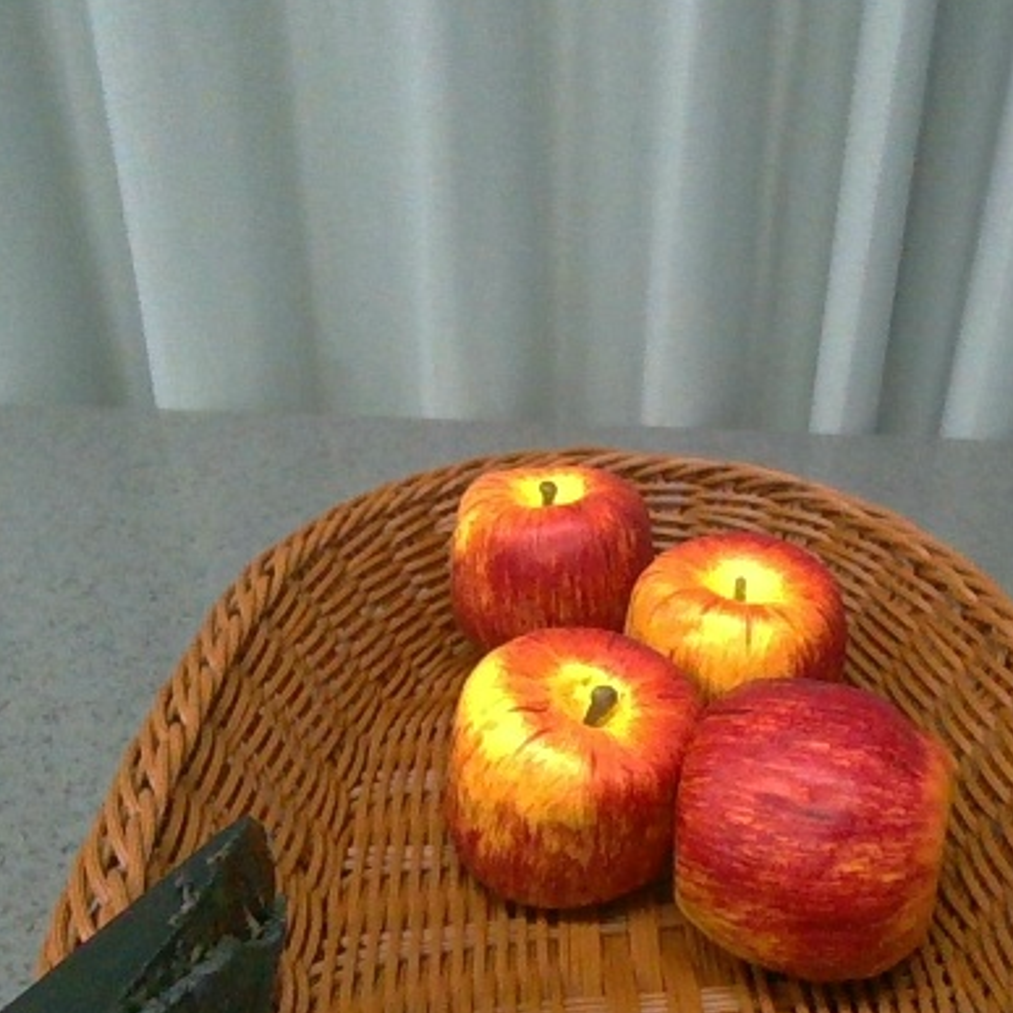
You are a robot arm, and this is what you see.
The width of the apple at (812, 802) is 60 millimetres.
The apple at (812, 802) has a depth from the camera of 225 millimetres.
